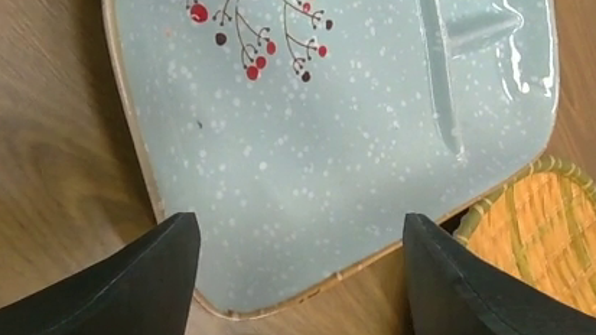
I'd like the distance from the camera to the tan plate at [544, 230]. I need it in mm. 318mm
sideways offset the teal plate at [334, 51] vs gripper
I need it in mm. 11mm to the right
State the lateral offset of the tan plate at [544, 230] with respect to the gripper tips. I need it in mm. 132mm to the right
